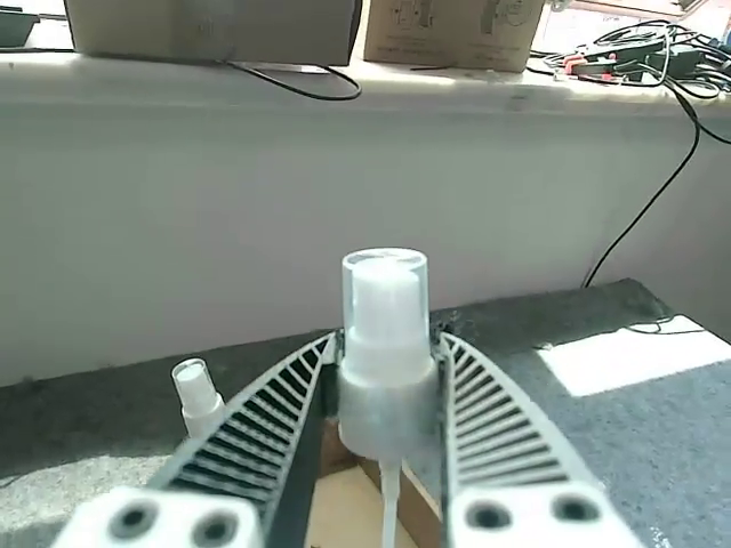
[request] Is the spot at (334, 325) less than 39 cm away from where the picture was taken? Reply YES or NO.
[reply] NO
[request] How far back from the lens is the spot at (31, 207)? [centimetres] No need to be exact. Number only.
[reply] 38
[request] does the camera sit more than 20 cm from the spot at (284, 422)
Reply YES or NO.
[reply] NO
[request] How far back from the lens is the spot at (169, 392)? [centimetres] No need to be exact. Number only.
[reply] 45
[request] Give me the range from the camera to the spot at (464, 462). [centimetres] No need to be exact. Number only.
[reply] 9
